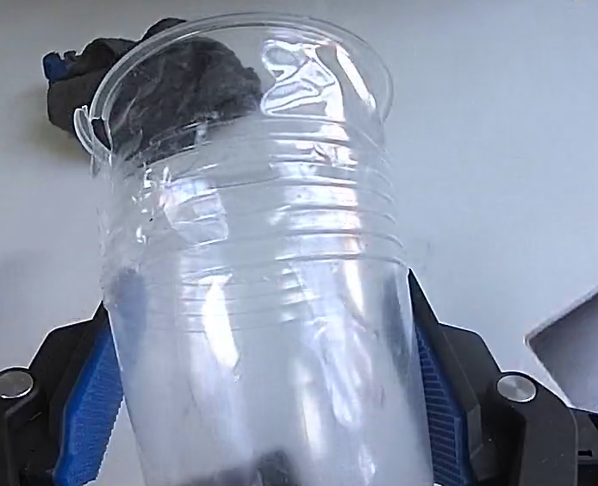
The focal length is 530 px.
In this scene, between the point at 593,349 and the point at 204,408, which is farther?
the point at 593,349

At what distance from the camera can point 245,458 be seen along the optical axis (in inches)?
3.34

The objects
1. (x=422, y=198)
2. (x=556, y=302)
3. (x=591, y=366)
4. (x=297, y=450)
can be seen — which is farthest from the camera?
(x=422, y=198)

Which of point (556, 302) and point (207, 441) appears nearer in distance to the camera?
point (207, 441)

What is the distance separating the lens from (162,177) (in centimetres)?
9.3

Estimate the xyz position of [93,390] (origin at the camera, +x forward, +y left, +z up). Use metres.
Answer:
(0.086, 0.036, -0.027)

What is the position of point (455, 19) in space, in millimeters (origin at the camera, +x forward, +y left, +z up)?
(344, -115, 157)

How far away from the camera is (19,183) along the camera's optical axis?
276 mm

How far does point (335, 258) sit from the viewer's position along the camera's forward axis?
93 mm

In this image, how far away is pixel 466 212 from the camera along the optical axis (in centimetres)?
22.8

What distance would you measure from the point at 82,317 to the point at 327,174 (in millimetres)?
157

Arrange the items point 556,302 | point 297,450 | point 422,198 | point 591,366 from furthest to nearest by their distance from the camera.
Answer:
point 422,198, point 556,302, point 591,366, point 297,450

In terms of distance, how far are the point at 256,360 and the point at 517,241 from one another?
16.1 centimetres

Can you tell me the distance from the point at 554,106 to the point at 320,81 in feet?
0.738

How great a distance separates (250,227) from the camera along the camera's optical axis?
0.091 meters

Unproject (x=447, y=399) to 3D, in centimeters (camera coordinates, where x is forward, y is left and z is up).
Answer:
(8.6, -2.5, -2.7)

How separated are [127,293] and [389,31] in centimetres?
30.4

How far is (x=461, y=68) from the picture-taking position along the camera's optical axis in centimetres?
30.2

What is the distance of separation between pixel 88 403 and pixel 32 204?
215 mm

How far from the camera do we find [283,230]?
0.299 feet

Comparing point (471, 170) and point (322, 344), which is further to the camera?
point (471, 170)

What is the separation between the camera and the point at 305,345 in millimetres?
88

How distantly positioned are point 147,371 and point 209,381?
0.045ft
